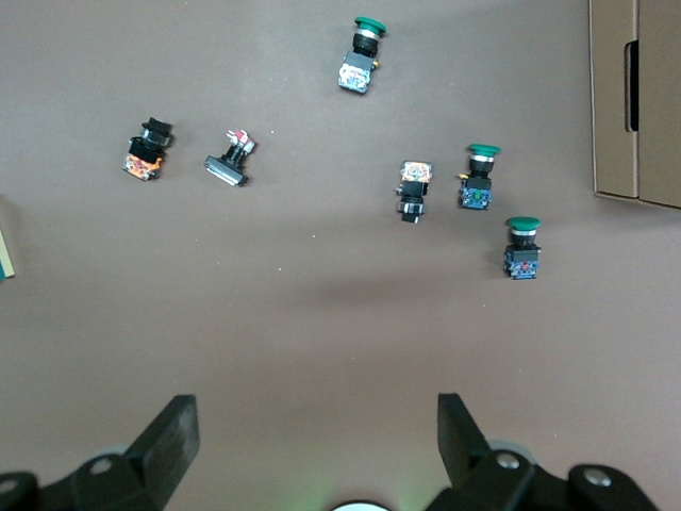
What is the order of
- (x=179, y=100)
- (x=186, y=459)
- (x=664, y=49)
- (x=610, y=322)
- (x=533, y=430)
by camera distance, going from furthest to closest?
1. (x=533, y=430)
2. (x=610, y=322)
3. (x=179, y=100)
4. (x=664, y=49)
5. (x=186, y=459)

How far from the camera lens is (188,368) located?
62.4 centimetres

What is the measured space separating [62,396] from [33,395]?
0.05 metres

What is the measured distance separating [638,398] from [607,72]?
46.5 cm

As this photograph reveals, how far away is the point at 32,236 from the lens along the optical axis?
57.9 cm

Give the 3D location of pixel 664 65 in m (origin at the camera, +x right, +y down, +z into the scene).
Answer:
(0.300, -0.179, 0.381)

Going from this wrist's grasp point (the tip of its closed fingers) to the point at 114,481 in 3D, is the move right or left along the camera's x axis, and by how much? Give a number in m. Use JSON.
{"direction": "left", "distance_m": 0.046}

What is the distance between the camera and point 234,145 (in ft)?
1.70

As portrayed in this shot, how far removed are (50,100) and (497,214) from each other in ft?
1.98

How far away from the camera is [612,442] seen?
0.63 m

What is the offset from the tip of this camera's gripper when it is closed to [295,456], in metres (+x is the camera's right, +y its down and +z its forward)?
(-0.066, 0.260, 0.495)

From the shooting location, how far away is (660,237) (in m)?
0.54

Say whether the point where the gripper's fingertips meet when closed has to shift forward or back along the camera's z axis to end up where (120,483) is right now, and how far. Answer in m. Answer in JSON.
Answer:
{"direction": "back", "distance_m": 0.063}

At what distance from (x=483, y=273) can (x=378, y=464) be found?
0.35m

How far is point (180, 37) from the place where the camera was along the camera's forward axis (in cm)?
50.3

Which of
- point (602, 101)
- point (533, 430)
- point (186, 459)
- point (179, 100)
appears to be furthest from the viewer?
point (533, 430)

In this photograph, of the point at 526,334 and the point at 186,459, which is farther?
the point at 526,334

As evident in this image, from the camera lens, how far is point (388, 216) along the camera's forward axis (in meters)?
0.55

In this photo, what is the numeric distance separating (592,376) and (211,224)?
1.938 feet

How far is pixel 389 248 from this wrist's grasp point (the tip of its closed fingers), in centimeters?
41.2

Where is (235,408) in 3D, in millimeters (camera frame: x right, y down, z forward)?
(-168, 236, 640)

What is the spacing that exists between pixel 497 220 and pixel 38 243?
0.64 meters

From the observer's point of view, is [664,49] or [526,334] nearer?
[664,49]

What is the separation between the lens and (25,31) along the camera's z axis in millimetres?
508

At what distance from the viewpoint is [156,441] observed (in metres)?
0.12

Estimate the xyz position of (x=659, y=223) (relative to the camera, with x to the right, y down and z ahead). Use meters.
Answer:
(0.417, -0.045, 0.538)
